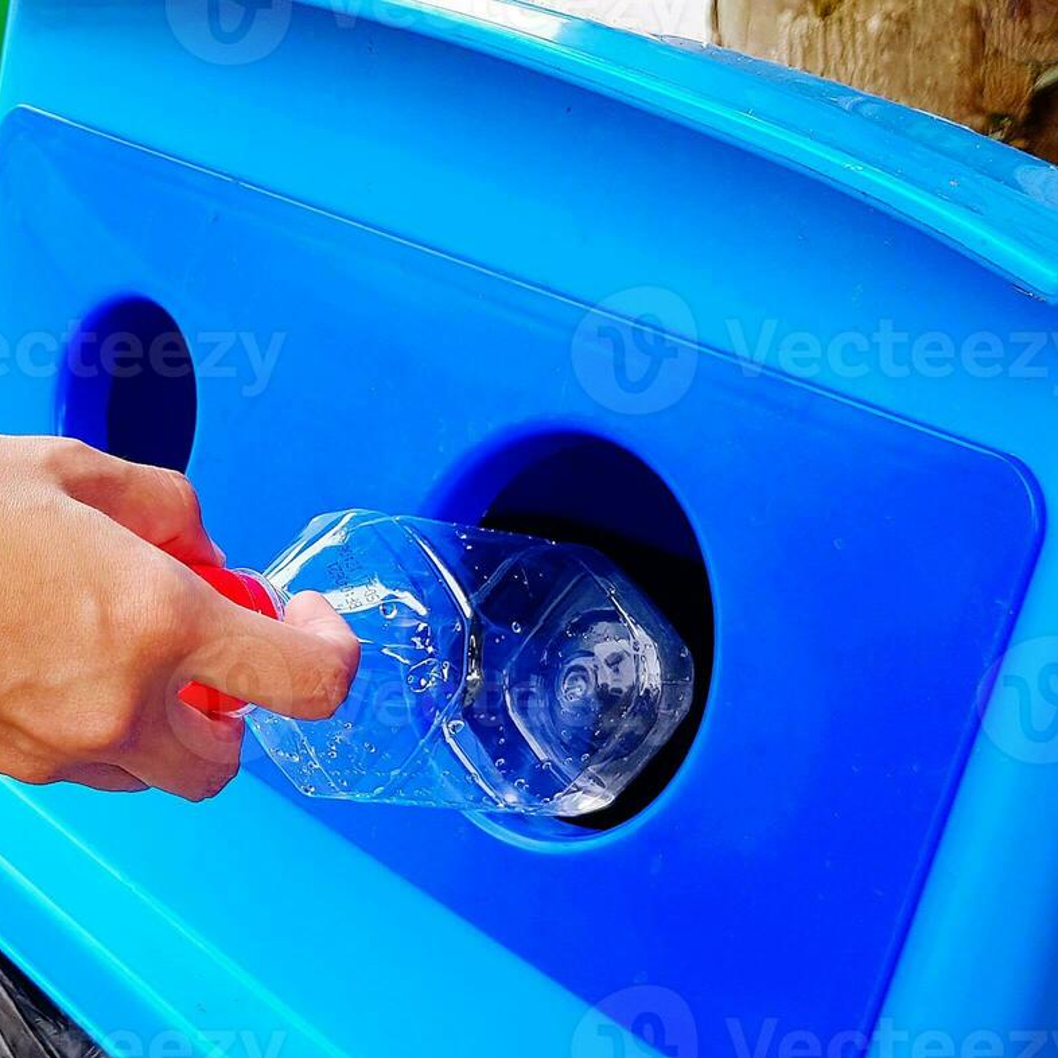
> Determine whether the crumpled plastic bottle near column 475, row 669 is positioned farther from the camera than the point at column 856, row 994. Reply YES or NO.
YES
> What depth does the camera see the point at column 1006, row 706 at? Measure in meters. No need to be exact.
0.64
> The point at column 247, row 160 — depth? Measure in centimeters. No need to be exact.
81
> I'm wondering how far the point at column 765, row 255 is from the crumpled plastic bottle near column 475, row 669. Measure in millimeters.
284
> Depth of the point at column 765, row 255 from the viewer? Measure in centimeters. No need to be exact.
68
